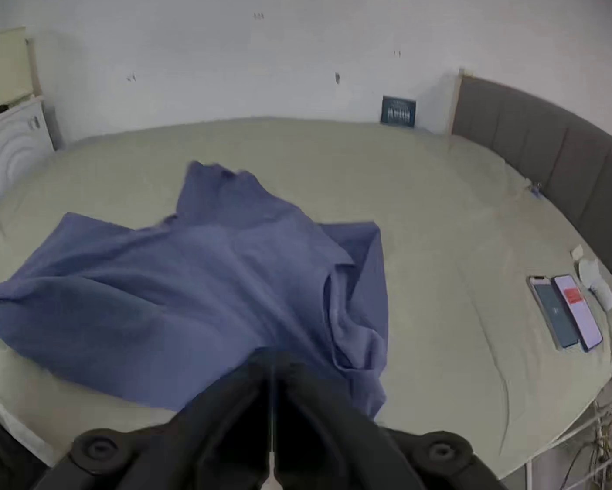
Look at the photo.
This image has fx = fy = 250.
> Check: the surface at (171,133) nearer than 60 centimeters to camera? True or false?
false
> From where this photo was taken, how far away is the surface at (135,423)? Round it. Use a full sentence.
Along the camera's viewing axis, the surface at (135,423) is 15 centimeters out.
> Identify the one closer to the camera: the surface at (188,105) or the surface at (155,204). Use a full sentence.
In this photo, of the surface at (188,105) and the surface at (155,204), the one closer to the camera is the surface at (155,204).
> What distance is the surface at (471,109) from the camera at? Round it. Use a full sentence.
The depth of the surface at (471,109) is 83 centimeters.
> Let me check the distance from the surface at (471,109) to the surface at (171,133). Round it. Use a full sentence.
In the real scene, the surface at (471,109) and the surface at (171,133) are separated by 128 centimeters, point to point.
> How far is the surface at (188,105) to the surface at (440,239)? Round it. Use a full sentence.
The surface at (188,105) and the surface at (440,239) are 115 centimeters apart.
